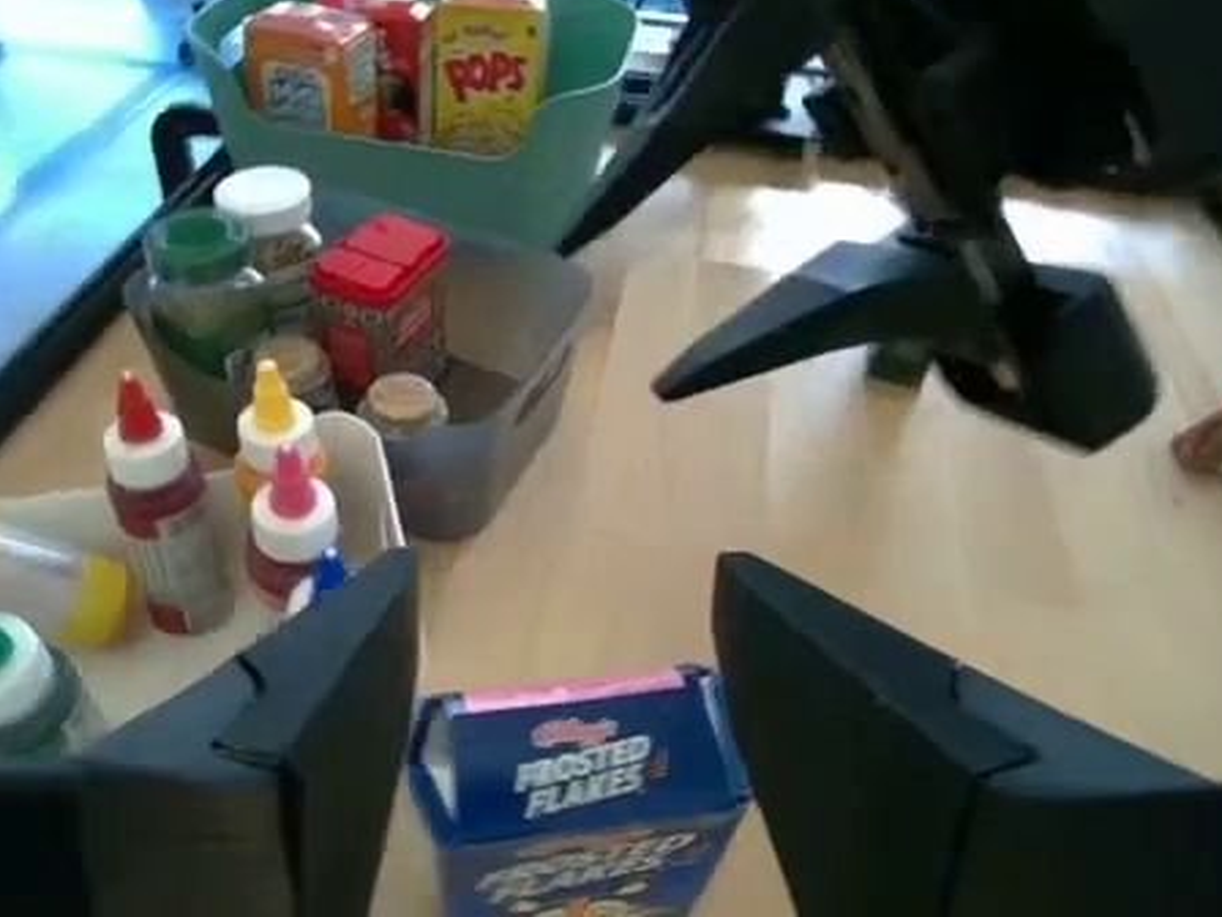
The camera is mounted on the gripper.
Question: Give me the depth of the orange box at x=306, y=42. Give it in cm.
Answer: 53.5 centimeters

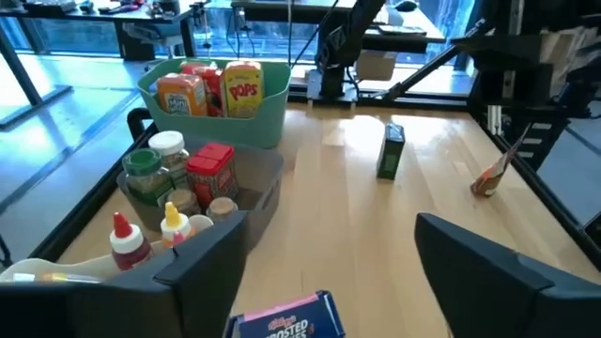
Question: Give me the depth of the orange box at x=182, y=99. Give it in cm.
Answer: 55.2 centimeters

